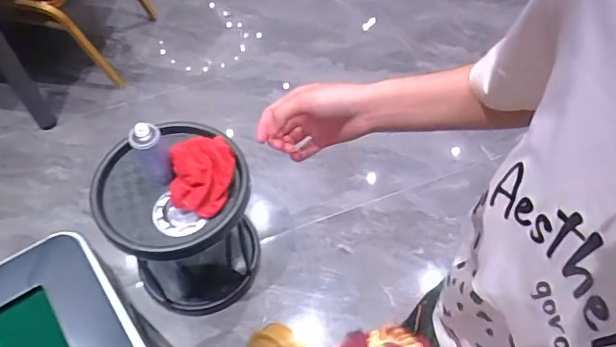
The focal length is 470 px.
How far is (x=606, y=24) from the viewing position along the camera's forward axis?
0.250 metres

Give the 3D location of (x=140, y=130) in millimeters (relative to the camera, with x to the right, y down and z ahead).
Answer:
(-371, -95, 1036)

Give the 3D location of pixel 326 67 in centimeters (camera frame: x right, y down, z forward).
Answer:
(8.1, -46.0, 202.8)

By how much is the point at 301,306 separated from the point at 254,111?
2.871 ft

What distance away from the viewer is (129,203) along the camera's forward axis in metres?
1.118

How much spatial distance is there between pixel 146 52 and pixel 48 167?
68.8 centimetres

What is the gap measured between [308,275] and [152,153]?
640 millimetres

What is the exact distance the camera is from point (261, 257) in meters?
1.538

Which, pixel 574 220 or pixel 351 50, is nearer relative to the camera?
pixel 574 220

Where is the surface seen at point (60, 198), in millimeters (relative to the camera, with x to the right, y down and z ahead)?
(-872, 86, 1649)

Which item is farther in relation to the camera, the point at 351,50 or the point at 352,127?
the point at 351,50

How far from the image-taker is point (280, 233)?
160.1 centimetres

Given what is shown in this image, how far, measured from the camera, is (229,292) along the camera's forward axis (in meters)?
1.472

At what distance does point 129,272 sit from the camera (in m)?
1.492

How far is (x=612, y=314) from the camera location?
0.226 metres

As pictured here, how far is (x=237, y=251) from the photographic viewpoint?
5.026ft

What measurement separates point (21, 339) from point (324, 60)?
5.342 ft

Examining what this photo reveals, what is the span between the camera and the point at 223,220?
1.090m

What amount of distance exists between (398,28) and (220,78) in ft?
2.930

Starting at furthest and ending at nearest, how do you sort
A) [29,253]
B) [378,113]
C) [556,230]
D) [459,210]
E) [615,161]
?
[459,210], [29,253], [378,113], [556,230], [615,161]

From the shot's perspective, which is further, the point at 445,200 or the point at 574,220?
the point at 445,200

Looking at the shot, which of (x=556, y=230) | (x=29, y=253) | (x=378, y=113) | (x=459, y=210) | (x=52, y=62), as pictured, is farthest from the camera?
(x=52, y=62)

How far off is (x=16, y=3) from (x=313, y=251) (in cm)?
135.5
